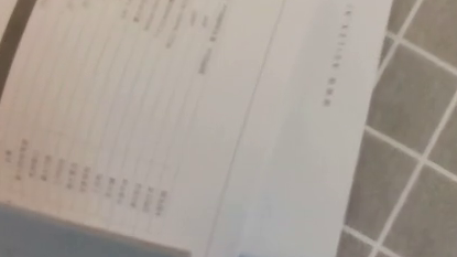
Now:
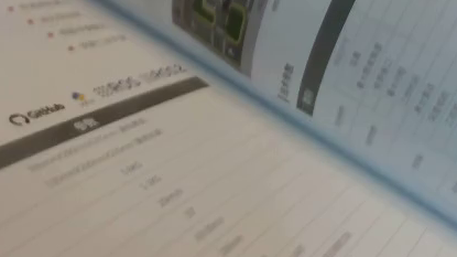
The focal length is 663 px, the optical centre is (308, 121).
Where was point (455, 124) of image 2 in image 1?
[100, 190]
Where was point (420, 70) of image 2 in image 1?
[62, 154]
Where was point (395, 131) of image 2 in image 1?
[57, 208]
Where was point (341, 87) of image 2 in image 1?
[3, 182]
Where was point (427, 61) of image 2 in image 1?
[67, 146]
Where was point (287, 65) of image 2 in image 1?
out of view
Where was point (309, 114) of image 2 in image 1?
out of view
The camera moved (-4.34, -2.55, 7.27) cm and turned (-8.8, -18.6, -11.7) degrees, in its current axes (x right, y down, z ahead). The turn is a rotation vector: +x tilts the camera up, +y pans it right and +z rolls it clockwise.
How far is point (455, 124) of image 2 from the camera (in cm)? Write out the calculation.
Match in image 1: (100, 190)
Lens distortion: small
Corrected for the turn = (100, 190) rotated by (8.8, 18.6, 11.7) degrees = (322, 67)
Parallax in x = 322 - 455 = -133 px
Pixels from centre = 322 - 308 = 14 px
Depth = (focal length · move right - pixels from centre · move ahead) / parallax = (663 · (-4.34) - 14 · 7.27) / (-133) = (-2877.42 - 101.78) / (-133) = -2979.2 / (-133) = 22.4 cm
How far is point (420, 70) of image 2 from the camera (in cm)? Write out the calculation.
Match in image 1: (62, 154)
Lens distortion: small
Corrected for the turn = (62, 154) rotated by (8.8, 18.6, 11.7) degrees = (294, 26)
Parallax in x = 294 - 420 = -126 px
Pixels from centre = 294 - 308 = -14 px
Depth = (focal length · move right - pixels from centre · move ahead) / parallax = (663 · (-4.34) - (-14) · 7.27) / (-126) = (-2877.42 - (-101.78)) / (-126) = -2775.64 / (-126) = 22.0 cm
